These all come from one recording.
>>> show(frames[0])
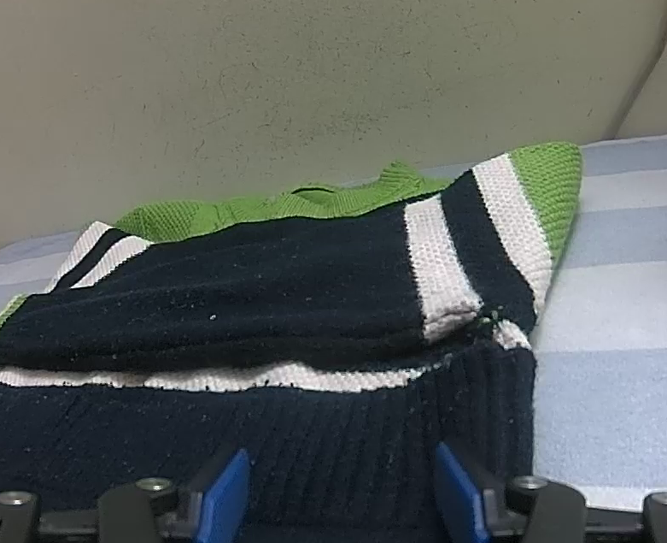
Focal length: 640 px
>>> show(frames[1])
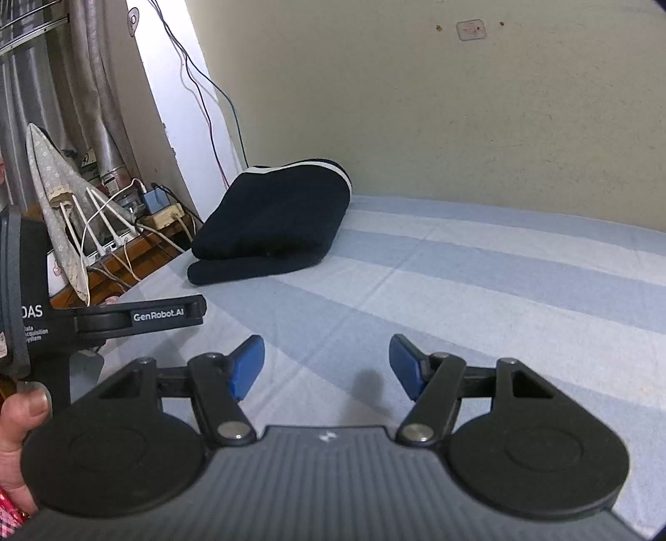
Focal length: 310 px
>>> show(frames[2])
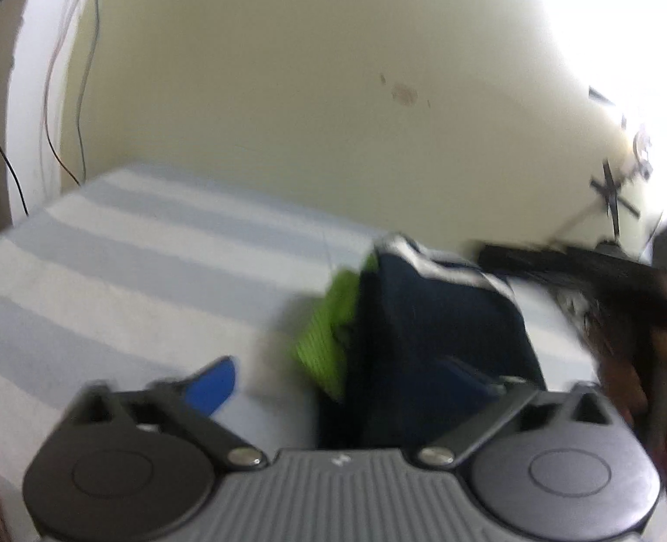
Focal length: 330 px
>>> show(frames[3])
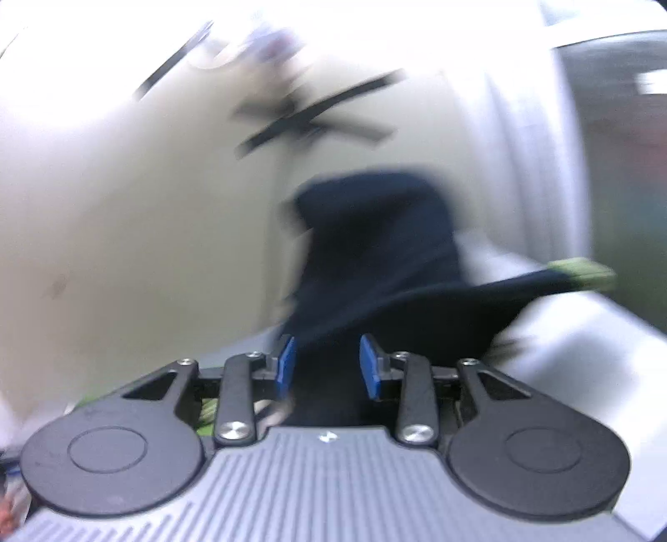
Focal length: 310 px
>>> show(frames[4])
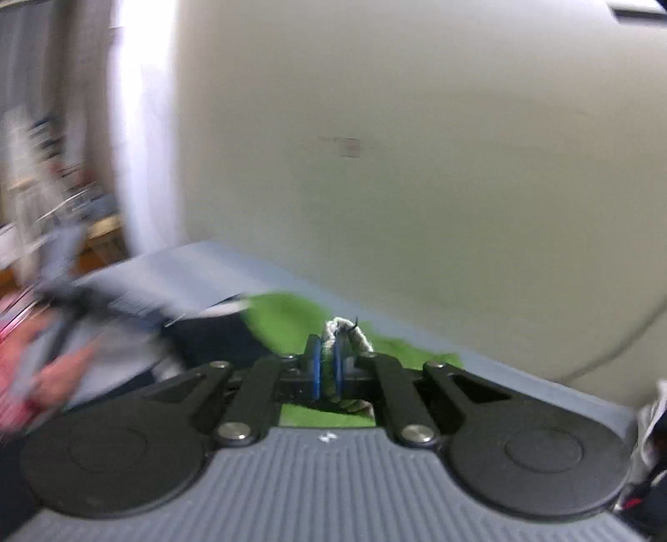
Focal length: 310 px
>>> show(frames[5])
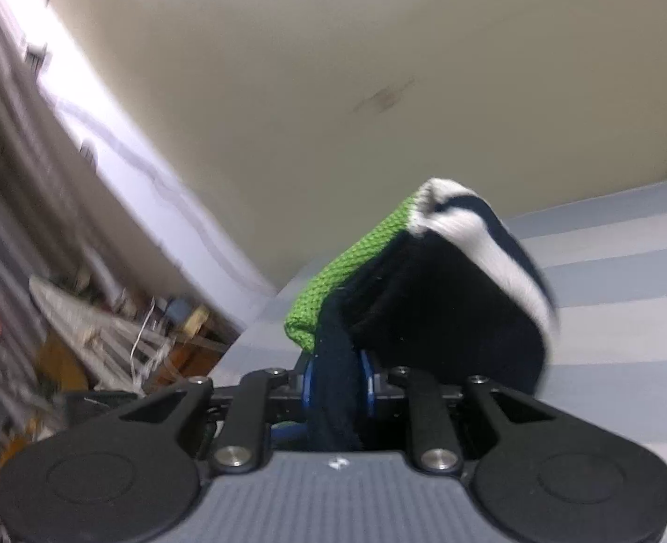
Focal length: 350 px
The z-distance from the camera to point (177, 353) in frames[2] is 0.22 meters.
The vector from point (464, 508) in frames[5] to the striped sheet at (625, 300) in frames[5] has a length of 0.28 meters.
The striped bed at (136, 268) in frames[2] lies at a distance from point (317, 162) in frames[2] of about 0.32 meters.
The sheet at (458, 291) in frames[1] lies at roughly 0.21 meters from the camera.
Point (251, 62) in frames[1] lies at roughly 0.45 meters from the camera.
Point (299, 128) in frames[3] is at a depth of 0.33 meters.
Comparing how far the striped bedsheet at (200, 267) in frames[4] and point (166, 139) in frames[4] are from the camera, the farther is point (166, 139) in frames[4].
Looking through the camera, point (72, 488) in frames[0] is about 0.19 meters away.
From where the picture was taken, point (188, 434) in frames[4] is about 0.05 meters away.
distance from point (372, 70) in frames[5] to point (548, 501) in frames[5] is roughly 0.43 meters
